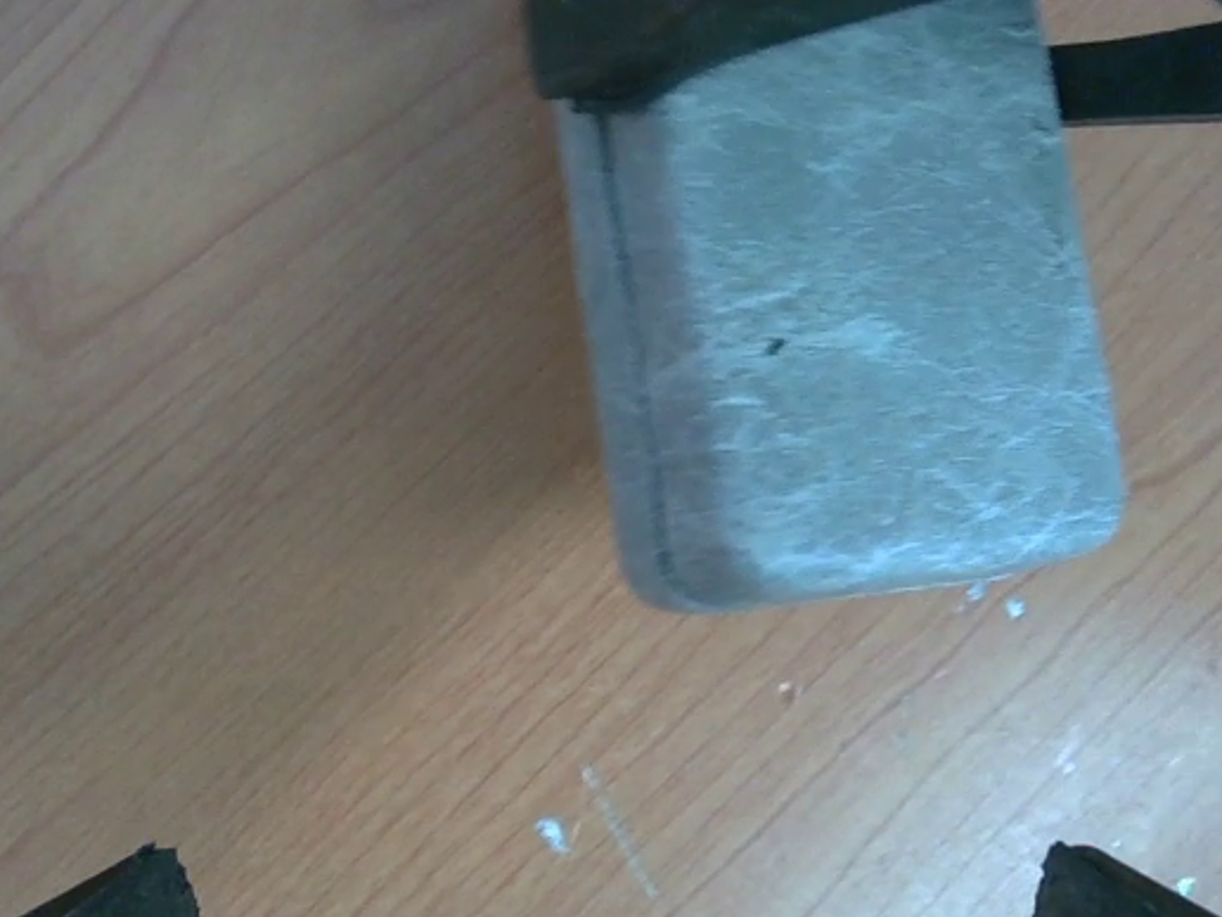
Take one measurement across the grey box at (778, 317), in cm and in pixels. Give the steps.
True size: about 6.8 cm
Opposite edges: (592, 349), (1085, 267)
Apparent size = sqrt((1085 - 592)^2 + (349 - 267)^2) = 500 px
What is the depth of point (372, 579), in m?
0.178
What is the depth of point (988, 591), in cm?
19.3
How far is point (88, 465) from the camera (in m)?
0.172
